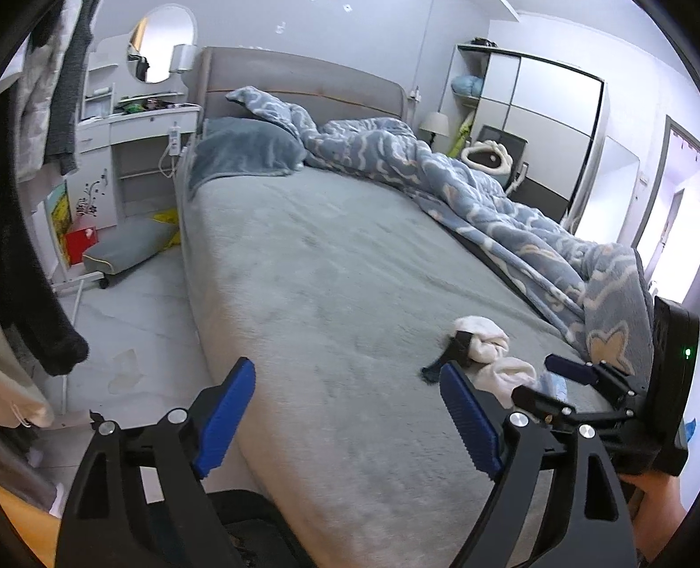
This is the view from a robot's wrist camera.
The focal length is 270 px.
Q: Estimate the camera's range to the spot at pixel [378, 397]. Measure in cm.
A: Roughly 24.1cm.
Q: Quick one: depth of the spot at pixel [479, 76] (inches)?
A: It's about 75.4in away.
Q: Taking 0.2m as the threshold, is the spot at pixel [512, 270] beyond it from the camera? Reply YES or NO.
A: YES
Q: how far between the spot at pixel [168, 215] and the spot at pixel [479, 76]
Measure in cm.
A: 297.6cm
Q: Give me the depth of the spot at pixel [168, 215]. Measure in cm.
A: 121.0cm.
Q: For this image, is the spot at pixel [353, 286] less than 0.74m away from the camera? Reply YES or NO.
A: YES
